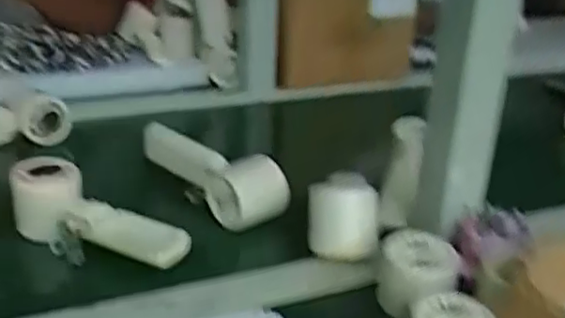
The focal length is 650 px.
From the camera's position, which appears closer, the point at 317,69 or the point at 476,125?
the point at 476,125

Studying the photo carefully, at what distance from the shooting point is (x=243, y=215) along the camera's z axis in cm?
58.5

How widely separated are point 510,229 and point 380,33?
0.546 metres

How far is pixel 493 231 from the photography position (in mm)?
516

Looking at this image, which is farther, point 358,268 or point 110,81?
point 110,81

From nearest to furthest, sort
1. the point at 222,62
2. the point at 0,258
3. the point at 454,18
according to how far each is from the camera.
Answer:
1. the point at 454,18
2. the point at 0,258
3. the point at 222,62

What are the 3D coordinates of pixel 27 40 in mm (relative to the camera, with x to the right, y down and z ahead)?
(-338, -157, 867)

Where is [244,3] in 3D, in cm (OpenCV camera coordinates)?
(-5.4, -22.0, 92.6)

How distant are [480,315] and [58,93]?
2.075ft

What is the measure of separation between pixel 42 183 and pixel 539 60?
100.5 cm

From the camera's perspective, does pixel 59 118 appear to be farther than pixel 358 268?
Yes

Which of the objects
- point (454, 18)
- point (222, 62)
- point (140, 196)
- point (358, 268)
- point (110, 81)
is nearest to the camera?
point (454, 18)

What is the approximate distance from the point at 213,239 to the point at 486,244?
0.289 meters

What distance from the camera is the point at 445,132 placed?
1.656 feet

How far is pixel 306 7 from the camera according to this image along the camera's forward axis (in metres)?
0.893

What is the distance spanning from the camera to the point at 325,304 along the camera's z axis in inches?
20.28

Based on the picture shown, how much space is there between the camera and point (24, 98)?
0.726 m

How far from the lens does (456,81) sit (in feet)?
1.585

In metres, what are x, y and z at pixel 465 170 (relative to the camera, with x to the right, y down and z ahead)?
(0.145, 0.009, 0.523)

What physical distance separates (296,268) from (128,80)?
441mm

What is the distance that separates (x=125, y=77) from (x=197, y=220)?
281 mm

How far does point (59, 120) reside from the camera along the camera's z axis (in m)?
0.724

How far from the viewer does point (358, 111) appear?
0.953 meters
